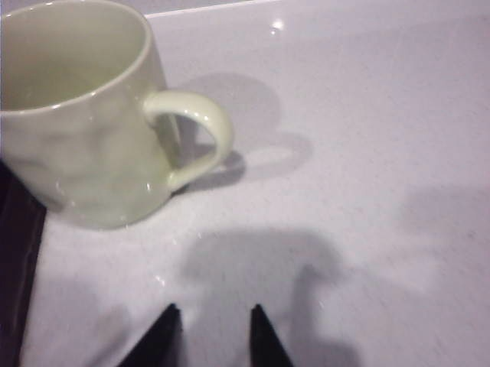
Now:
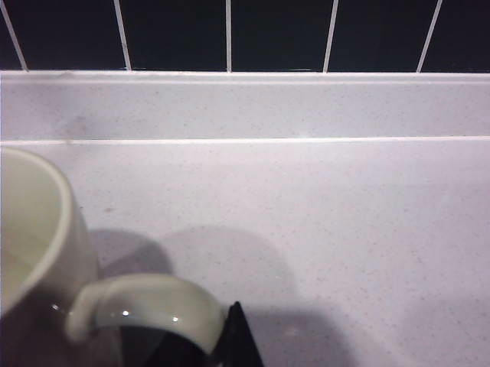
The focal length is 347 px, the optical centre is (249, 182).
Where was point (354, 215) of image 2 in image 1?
[322, 48]
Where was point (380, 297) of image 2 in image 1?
[340, 91]
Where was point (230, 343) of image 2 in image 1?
on the gripper
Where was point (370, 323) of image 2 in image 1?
[333, 105]
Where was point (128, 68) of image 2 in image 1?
out of view
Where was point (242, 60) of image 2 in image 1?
out of view
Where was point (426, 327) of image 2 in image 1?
[369, 103]
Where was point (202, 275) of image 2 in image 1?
[218, 96]
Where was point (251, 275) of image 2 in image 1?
[252, 92]
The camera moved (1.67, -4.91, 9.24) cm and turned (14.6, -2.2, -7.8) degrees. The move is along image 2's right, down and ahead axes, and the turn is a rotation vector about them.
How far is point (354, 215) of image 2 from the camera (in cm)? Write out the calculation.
In image 1: (322, 48)
Lens distortion: small
Corrected for the turn = (322, 48) rotated by (-14.6, 2.2, 7.8) degrees = (342, 153)
Parallax in y = 153 − 215 = -62 px
Pixels from centre = 153 − 182 = -29 px
Depth = (focal length × move down − pixels from centre × move ahead) / parallax = (347 × (-4.91) − (-29) × 9.24) / (-62) = (-1703.77 − (-267.96)) / (-62) = -1435.81 / (-62) = 23.2 cm
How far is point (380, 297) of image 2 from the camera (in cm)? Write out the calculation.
In image 1: (340, 91)
Lens distortion: small
Corrected for the turn = (340, 91) rotated by (-14.6, 2.2, 7.8) degrees = (357, 194)
Parallax in y = 194 − 297 = -103 px
Pixels from centre = 194 − 182 = 12 px
Depth = (focal length × move down − pixels from centre × move ahead) / parallax = (347 × (-4.91) − 12 × 9.24) / (-103) = (-1703.77 − 110.88) / (-103) = -1814.65 / (-103) = 17.6 cm
